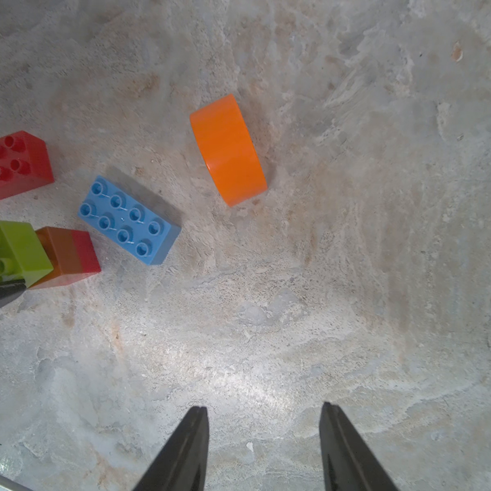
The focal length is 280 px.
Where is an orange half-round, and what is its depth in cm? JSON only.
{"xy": [221, 134], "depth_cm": 17.0}
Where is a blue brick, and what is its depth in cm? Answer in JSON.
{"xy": [140, 230], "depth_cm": 19.5}
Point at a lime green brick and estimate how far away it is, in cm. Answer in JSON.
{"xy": [6, 254], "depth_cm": 16.8}
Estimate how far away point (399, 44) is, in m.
0.20
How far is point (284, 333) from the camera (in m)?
0.21
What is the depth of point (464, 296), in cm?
19.7
